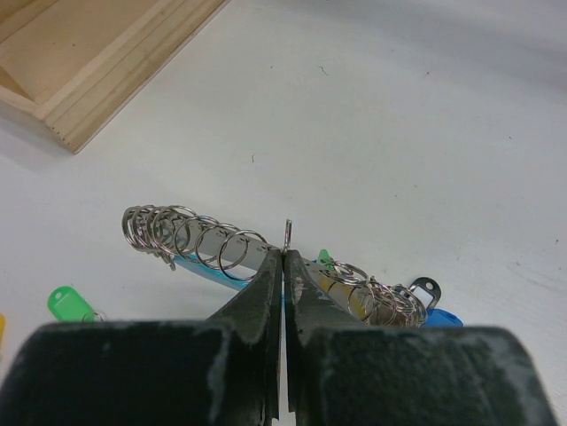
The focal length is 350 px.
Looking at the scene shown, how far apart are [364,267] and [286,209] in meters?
0.082

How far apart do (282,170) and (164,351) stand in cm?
29.4

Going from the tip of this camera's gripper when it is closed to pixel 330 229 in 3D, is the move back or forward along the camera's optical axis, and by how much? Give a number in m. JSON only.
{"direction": "forward", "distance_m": 0.142}

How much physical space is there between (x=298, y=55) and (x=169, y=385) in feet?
1.352

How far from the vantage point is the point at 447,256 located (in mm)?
273

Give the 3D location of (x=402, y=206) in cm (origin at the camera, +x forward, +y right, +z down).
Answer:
(29.6, 9.7, -0.5)

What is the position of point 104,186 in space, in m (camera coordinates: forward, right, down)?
(0.328, -0.175, -0.024)

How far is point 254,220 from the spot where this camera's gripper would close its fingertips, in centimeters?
15.4

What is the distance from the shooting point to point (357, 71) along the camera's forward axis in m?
0.375

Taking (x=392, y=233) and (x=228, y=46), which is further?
(x=228, y=46)

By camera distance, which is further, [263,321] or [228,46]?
[228,46]

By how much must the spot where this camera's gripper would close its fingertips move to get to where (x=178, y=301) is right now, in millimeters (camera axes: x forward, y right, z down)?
(122, -85, 51)

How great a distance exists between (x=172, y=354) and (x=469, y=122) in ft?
1.207

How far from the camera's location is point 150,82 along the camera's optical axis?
1.279ft

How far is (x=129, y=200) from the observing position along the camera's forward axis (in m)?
0.319

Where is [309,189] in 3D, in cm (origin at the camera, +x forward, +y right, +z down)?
(31.0, 1.9, -2.0)

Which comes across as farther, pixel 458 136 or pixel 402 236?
pixel 458 136

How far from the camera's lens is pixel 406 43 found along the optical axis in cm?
39.0

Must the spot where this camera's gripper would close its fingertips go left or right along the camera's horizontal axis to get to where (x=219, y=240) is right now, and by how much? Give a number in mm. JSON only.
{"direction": "left", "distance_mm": 28}

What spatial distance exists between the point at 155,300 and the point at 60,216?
13.0 cm

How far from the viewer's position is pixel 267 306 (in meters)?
0.086

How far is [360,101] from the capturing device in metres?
0.355

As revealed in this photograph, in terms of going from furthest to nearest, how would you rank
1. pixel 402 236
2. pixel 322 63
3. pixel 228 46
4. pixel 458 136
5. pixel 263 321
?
pixel 228 46 → pixel 322 63 → pixel 458 136 → pixel 402 236 → pixel 263 321

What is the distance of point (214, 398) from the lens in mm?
31

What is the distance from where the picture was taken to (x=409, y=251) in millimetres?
277

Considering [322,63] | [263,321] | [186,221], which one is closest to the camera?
[263,321]

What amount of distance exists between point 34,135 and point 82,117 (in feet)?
0.245
